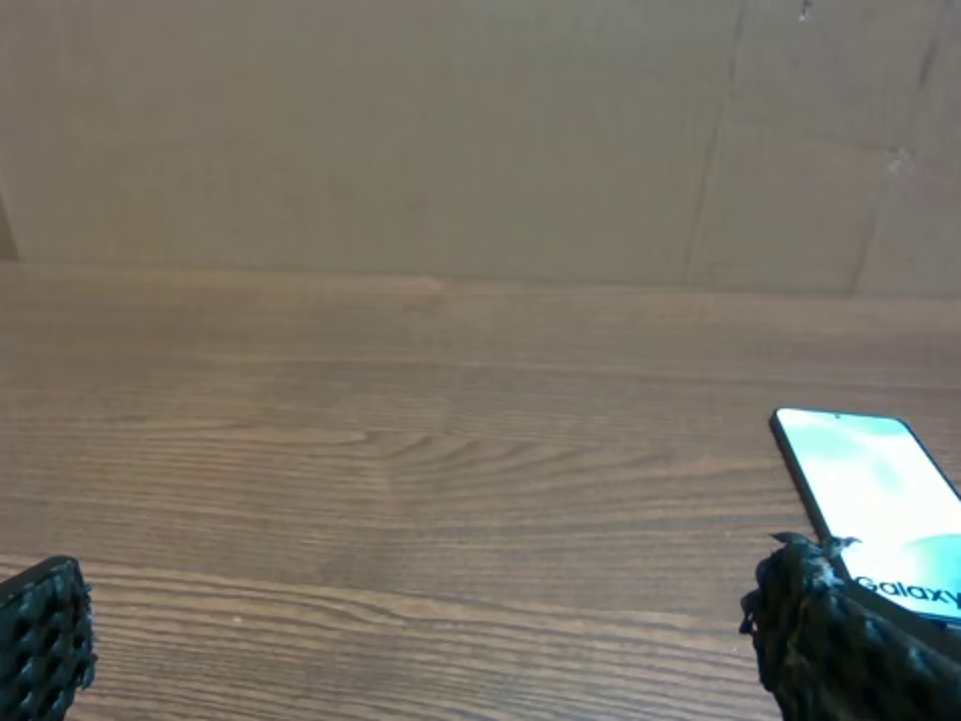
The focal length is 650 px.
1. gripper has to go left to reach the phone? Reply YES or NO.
NO
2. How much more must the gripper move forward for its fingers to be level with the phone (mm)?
Around 160 mm
